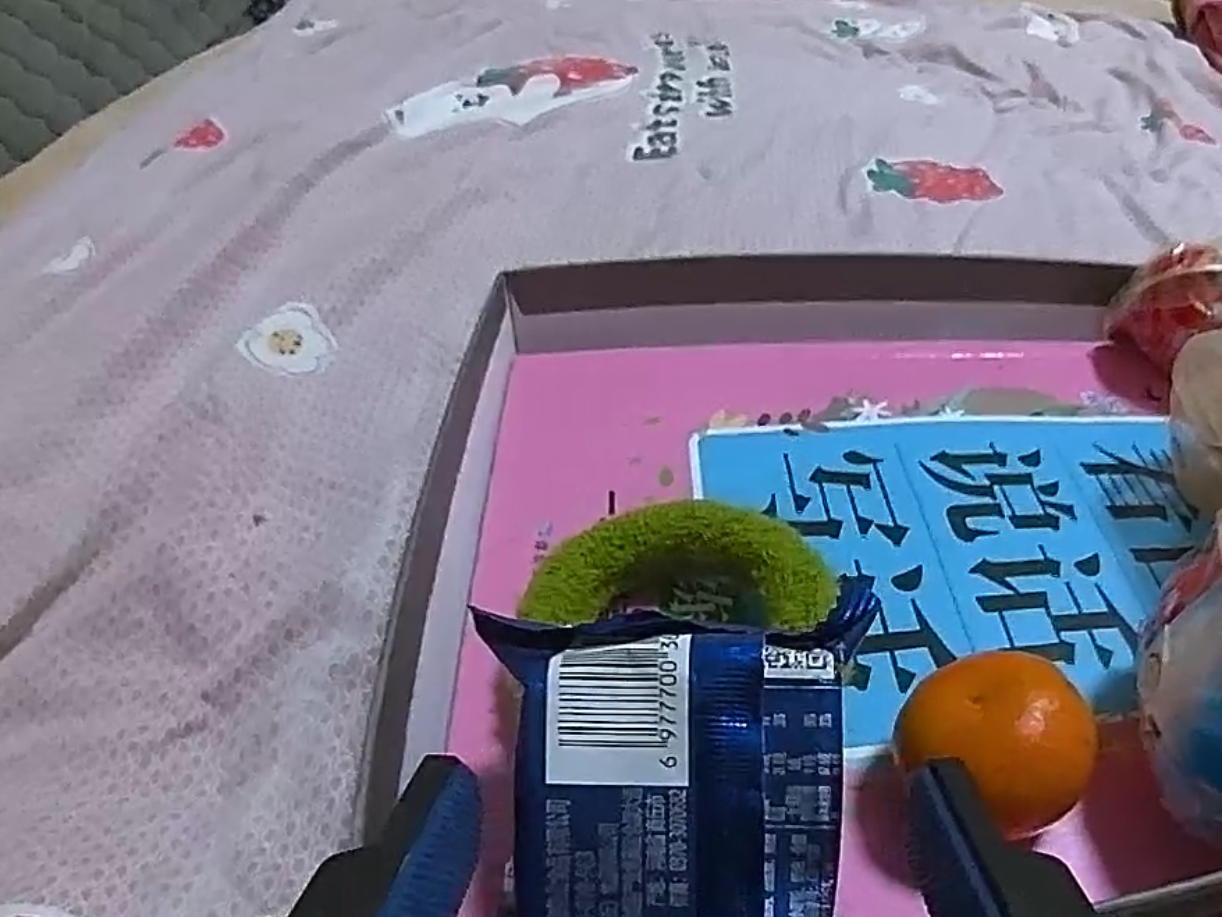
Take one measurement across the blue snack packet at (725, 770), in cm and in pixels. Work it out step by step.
Real span ≈ 5.0 cm
Opposite edges: (513, 787), (842, 762)
Apparent span = sqrt((842 - 513)^2 + (787 - 762)^2) = 330 px
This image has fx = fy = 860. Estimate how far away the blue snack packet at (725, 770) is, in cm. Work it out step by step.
Depth = focal length * real span / apparent span = 860 * 5.0 / 330 = 13.0 cm
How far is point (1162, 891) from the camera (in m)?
0.113
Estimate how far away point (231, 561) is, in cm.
21.1
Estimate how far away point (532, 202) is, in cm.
36.5
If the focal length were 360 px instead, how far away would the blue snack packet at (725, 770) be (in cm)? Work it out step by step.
Depth = focal length * real span / apparent span = 360 * 5.0 / 330 = 5.5 cm
